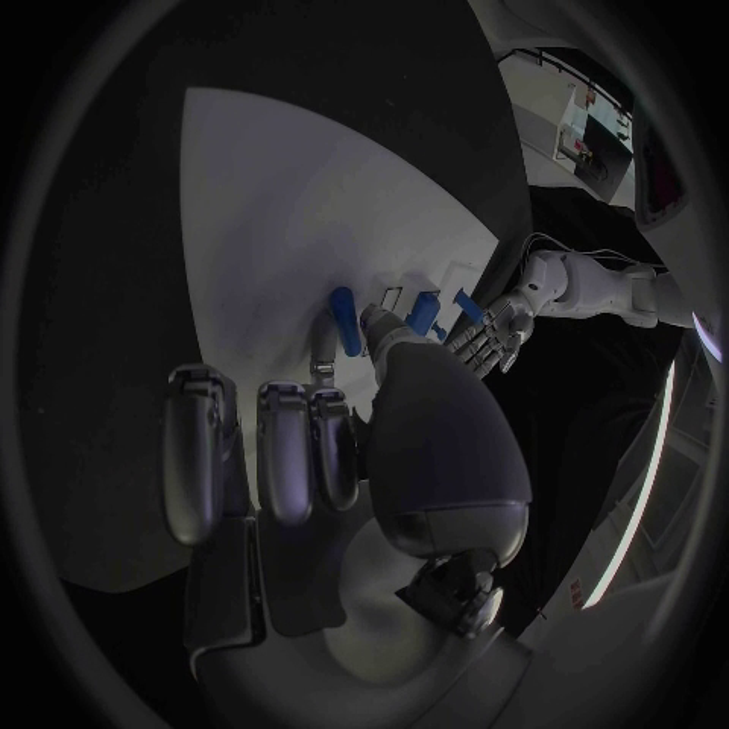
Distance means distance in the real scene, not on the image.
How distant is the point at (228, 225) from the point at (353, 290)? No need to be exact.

84 mm

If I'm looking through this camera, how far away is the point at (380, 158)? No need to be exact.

84 mm

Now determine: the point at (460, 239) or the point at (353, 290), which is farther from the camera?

the point at (460, 239)

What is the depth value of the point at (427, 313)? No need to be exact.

159 mm

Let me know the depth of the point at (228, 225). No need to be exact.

62 mm

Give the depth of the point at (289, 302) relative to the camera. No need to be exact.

105 mm

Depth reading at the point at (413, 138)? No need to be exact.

87 mm

